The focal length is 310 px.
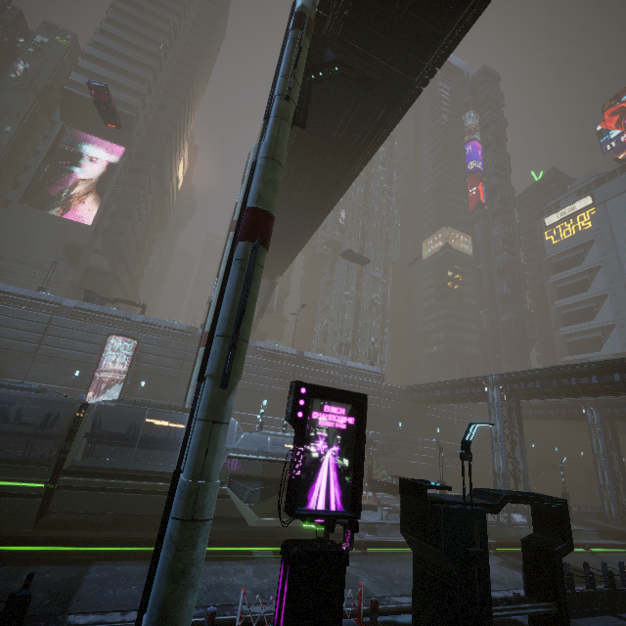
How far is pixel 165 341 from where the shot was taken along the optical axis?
31.9m

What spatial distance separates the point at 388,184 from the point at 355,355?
43754 millimetres

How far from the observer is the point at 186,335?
33438 millimetres

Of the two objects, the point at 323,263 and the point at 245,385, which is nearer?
the point at 245,385

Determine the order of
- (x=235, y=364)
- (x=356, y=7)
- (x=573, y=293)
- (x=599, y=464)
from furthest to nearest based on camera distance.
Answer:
(x=573, y=293)
(x=599, y=464)
(x=356, y=7)
(x=235, y=364)

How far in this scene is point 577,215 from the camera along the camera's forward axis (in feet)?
217

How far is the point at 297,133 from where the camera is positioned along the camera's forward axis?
17453mm

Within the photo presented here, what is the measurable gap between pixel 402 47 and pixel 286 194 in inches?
431

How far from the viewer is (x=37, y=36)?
49125 mm

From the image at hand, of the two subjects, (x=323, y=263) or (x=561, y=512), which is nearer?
(x=561, y=512)

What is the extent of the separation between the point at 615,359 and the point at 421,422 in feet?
77.2

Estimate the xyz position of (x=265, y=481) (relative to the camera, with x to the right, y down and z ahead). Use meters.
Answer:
(-2.39, 8.50, 15.77)

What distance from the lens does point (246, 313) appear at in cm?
745

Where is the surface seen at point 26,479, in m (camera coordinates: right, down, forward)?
(-11.30, 6.59, 12.37)

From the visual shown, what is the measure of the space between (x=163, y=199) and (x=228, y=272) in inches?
2648

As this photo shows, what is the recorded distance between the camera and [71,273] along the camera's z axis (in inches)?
1581

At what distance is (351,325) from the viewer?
5791 cm

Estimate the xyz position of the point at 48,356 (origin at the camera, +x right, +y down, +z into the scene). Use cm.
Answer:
(-2356, 388, 2788)

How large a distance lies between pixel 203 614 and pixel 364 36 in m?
21.0

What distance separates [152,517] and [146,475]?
12.4 ft

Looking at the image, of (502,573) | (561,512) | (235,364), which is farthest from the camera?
(502,573)

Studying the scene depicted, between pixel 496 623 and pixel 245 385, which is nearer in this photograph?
pixel 496 623

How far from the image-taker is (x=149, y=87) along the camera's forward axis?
50.3m
